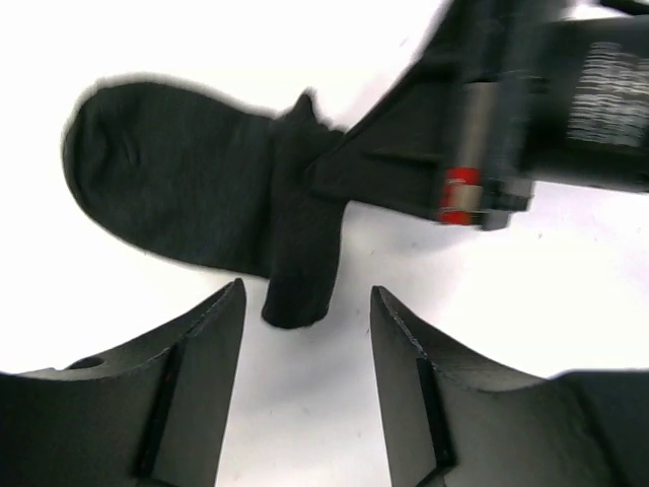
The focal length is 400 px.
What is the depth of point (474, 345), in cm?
26.7
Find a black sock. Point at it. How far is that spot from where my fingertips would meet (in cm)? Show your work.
Where the fingertips would meet: at (307, 293), depth ≈ 14.9 cm
Black sock: at (195, 178), depth ≈ 20.8 cm
Ahead = object depth - fingertip depth = 20.8 - 14.9 = 5.9 cm
Right of the fingertips ≈ -6.1 cm
Down from the fingertips ≈ -5.3 cm
Straight-line distance = √(ahead² + right² + down²) = √(5.9² + (-6.1)² + (-5.3)²) = 10.0 cm
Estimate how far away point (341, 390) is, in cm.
23.8
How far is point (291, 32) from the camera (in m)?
0.23
